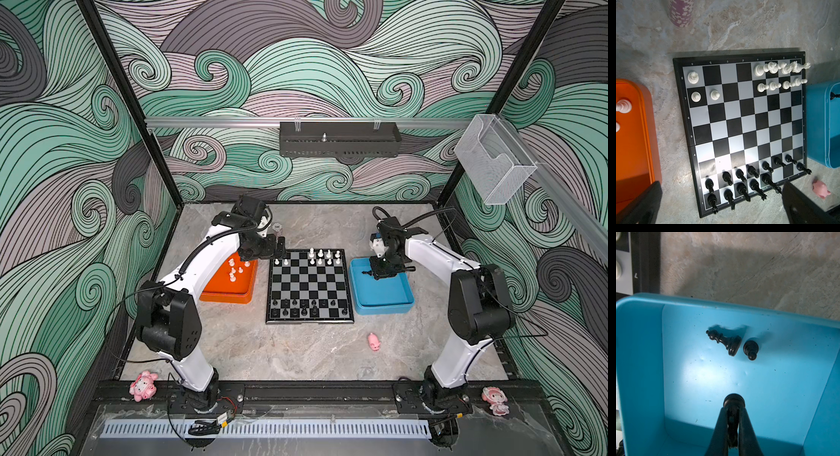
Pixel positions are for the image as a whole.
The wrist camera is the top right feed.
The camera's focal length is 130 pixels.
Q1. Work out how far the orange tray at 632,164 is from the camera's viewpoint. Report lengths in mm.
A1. 201 millimetres

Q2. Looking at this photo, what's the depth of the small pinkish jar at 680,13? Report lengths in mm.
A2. 179 millimetres

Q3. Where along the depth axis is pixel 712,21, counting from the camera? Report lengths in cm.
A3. 23.1 centimetres

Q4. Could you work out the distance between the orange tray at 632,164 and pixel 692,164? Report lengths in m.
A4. 0.099 metres

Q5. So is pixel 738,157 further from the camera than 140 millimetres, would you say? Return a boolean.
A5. true

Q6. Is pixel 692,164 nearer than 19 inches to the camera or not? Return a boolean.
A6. true

